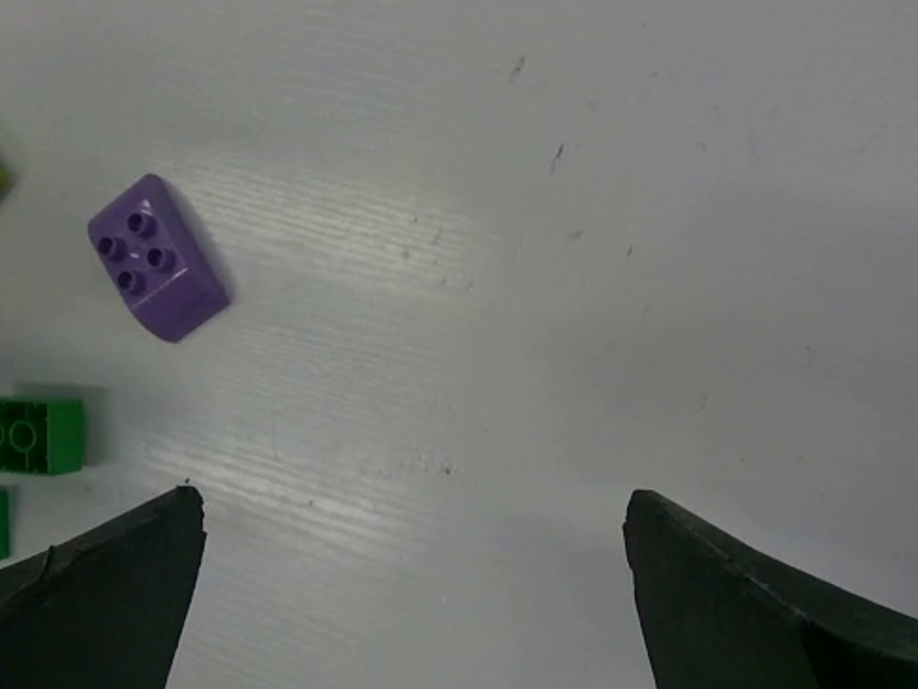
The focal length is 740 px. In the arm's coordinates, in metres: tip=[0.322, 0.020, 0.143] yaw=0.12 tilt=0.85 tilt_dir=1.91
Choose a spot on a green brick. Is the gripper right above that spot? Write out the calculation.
Green brick: pixel (6, 434)
Spot straight below the gripper: (512, 445)
Gap right in the picture ≈ -0.210 m
Gap up in the picture ≈ 0.003 m
Picture right, in the arm's axes = (cos(yaw), sin(yaw)) = (cos(0.12), sin(0.12)) = (0.993, 0.120)
Picture up, in the arm's axes = (-sin(yaw), cos(yaw)) = (-0.120, 0.993)
Move = gap right * picture right + gap up * picture up = -0.210 * (0.993, 0.120) + 0.003 * (-0.120, 0.993) = (-0.209, -0.022) m
Target = tip + move = (0.322, 0.020) + (-0.209, -0.022) = (0.113, -0.002) m
Length of the move = sqrt((-0.209)^2 + (-0.022)^2) = 0.210 m
Lined up (within 0.02 m)? 0.210 >= 0.02, so no
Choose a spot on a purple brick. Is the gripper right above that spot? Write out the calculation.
Purple brick: pixel (166, 280)
Spot straight below the gripper: (512, 445)
Gap right in the picture ≈ -0.133 m
Gap up in the picture ≈ 0.064 m
Picture right, in the arm's axes = (cos(yaw), sin(yaw)) = (cos(0.12), sin(0.12)) = (0.993, 0.120)
Picture up, in the arm's axes = (-sin(yaw), cos(yaw)) = (-0.120, 0.993)
Move = gap right * picture right + gap up * picture up = -0.133 * (0.993, 0.120) + 0.064 * (-0.120, 0.993) = (-0.140, 0.048) m
Target = tip + move = (0.322, 0.020) + (-0.140, 0.048) = (0.182, 0.068) m
Length of the move = sqrt((-0.140)^2 + 0.048^2) = 0.148 m
Lined up (within 0.02 m)? 0.148 >= 0.02, so no
